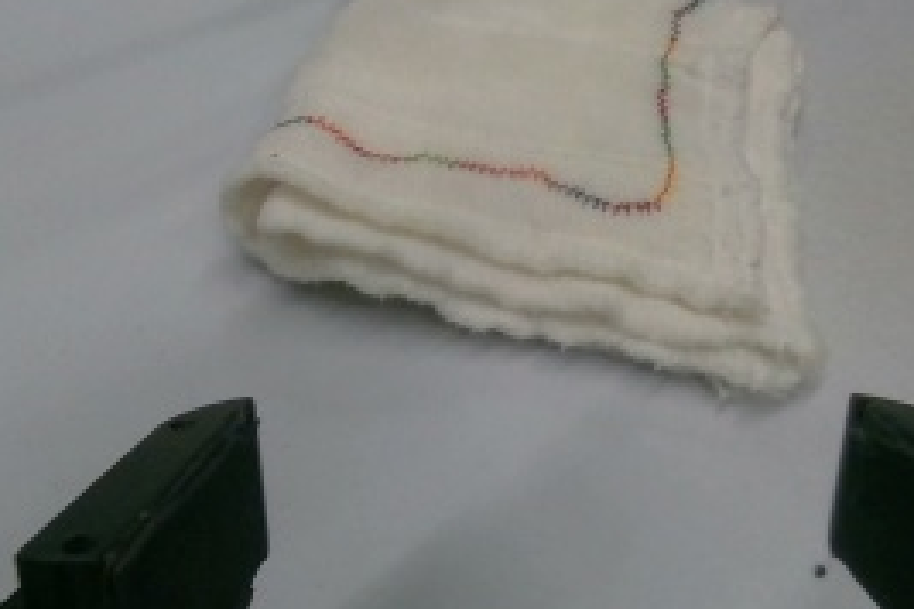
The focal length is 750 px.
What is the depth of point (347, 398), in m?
0.167
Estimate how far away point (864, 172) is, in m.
0.224
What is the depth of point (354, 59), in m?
0.204
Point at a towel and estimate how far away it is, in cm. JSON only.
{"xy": [515, 169], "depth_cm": 19.0}
